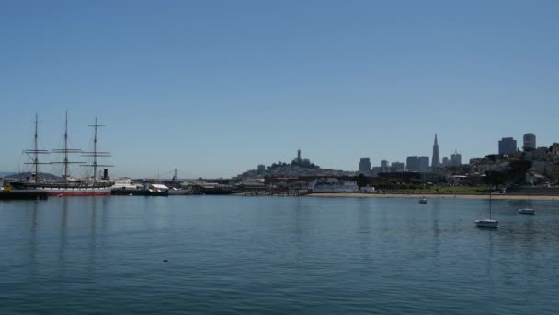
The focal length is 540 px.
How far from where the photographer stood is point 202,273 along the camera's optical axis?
31.0m

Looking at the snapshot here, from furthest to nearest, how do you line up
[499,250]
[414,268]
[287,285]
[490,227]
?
[490,227] → [499,250] → [414,268] → [287,285]

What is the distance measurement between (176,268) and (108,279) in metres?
4.62

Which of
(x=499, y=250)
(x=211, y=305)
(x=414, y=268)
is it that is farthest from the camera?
(x=499, y=250)

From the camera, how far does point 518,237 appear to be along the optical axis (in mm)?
55375

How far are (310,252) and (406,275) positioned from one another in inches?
420

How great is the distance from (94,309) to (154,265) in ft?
34.6

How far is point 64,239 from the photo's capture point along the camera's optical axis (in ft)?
153

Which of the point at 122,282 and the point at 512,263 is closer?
the point at 122,282

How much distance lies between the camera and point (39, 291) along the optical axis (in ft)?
85.3

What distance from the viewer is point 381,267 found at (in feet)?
111

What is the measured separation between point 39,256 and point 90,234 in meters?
15.6

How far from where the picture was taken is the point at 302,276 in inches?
1192

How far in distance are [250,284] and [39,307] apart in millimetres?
9983

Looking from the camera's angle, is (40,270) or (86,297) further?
(40,270)

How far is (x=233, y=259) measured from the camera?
36.2 m

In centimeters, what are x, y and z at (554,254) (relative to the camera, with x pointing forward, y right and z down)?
(4125, 2094, 738)

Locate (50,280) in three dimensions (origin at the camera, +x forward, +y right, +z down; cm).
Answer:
(2867, -1213, 649)

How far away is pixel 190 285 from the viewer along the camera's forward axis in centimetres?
2738

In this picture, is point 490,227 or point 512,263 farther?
point 490,227

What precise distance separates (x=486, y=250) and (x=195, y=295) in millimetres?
27669

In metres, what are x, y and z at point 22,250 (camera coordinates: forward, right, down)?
(39.03, -18.49, 6.72)

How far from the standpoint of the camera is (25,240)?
148ft
